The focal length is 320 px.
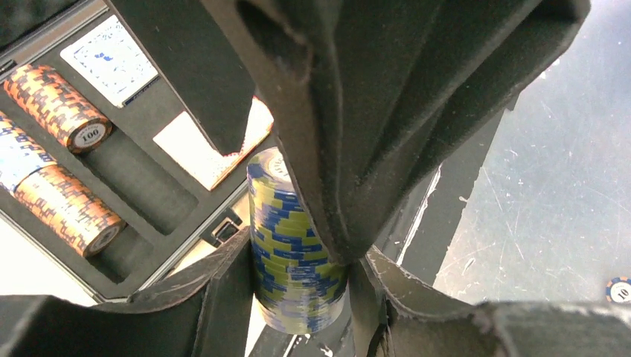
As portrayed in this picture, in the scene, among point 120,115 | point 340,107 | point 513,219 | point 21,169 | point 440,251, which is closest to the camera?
point 340,107

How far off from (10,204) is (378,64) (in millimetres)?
322

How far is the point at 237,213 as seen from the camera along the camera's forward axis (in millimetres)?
291

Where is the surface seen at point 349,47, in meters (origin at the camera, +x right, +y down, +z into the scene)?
(0.004, -0.019, 0.046)

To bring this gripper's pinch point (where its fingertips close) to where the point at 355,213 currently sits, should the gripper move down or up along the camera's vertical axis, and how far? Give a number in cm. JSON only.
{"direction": "up", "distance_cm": 1.7}

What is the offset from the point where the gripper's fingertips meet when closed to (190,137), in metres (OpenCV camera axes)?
(-0.104, -0.062, 0.128)

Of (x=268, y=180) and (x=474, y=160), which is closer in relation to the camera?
(x=268, y=180)

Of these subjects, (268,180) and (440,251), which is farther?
(440,251)

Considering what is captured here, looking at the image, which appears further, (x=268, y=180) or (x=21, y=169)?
(x=21, y=169)

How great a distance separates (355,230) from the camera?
78 mm

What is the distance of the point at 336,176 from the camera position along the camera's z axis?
0.200 feet

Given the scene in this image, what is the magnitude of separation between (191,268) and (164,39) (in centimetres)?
6.8

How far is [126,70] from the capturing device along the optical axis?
0.907 ft

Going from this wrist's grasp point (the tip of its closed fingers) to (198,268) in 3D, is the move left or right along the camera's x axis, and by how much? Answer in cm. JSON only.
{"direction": "left", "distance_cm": 2.8}

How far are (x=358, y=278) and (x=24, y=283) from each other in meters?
0.337

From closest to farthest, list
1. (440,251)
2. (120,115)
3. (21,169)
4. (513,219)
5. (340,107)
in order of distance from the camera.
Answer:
(340,107) → (21,169) → (120,115) → (440,251) → (513,219)

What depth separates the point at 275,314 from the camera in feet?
0.405

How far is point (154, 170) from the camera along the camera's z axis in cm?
29.3

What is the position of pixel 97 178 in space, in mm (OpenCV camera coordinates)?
(-186, -2, 264)

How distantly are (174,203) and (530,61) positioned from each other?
0.293m

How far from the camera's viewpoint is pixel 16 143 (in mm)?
245

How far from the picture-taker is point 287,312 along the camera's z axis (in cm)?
12.0

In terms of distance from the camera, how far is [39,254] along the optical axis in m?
0.291

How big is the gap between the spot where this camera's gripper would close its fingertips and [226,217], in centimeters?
15.5

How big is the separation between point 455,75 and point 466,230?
0.365 metres

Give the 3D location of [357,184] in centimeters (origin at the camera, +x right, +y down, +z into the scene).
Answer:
(0.8, 0.1, 6.6)

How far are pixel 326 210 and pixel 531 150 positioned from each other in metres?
0.449
